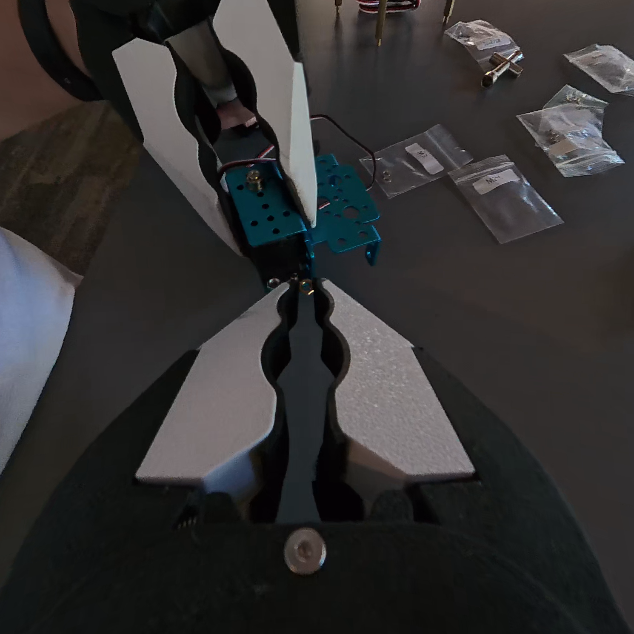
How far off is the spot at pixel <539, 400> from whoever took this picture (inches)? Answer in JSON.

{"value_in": 6.2}

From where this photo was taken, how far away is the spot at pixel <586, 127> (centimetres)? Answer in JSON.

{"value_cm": 23.6}

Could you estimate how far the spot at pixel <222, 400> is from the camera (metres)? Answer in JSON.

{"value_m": 0.080}

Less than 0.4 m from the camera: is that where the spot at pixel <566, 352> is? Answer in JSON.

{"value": true}

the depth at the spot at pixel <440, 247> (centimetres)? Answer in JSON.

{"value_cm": 19.8}

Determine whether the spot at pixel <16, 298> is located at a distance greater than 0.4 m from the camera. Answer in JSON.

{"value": false}

